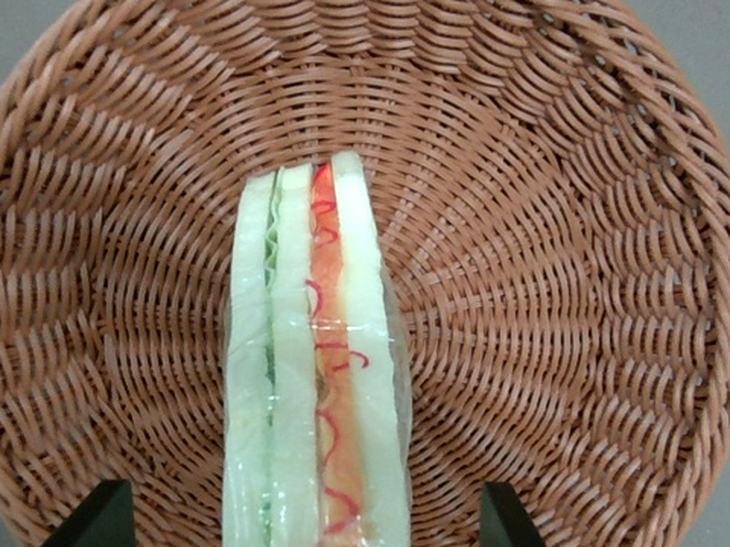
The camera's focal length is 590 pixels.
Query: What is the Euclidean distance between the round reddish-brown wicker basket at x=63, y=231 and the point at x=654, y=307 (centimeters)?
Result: 23.5 centimeters
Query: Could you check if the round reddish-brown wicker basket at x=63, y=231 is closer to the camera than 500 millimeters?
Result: yes
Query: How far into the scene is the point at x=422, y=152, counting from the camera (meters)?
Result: 0.244 meters
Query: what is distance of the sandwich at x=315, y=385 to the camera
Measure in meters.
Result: 0.166 meters
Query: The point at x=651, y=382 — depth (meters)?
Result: 0.233 meters
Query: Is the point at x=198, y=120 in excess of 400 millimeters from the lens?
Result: no
